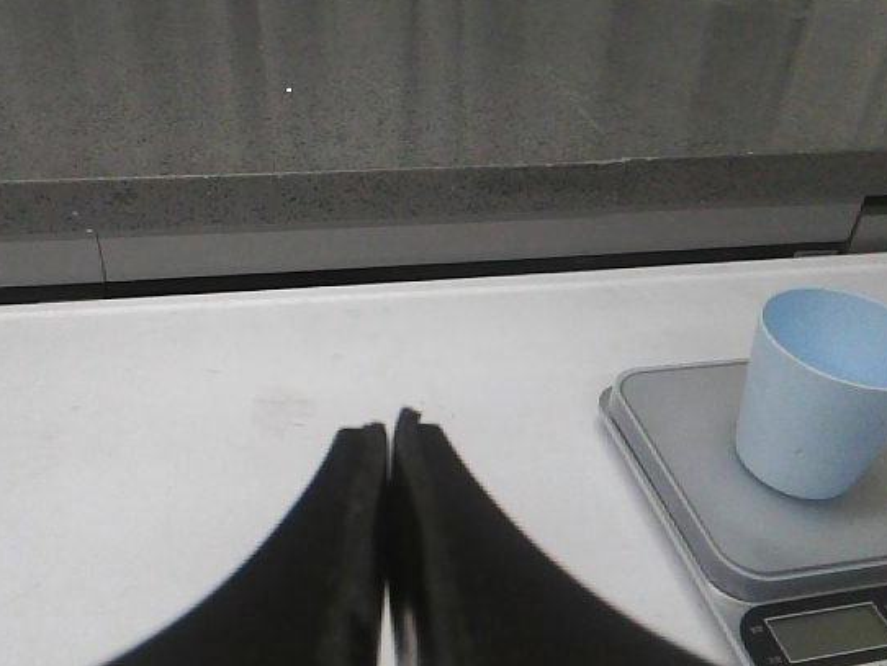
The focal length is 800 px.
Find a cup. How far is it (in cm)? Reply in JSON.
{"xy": [817, 373], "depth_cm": 33.9}
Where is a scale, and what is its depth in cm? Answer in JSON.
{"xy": [802, 581], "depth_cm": 36.2}
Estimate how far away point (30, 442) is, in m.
0.464
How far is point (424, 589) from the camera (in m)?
0.081
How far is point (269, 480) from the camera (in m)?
0.446
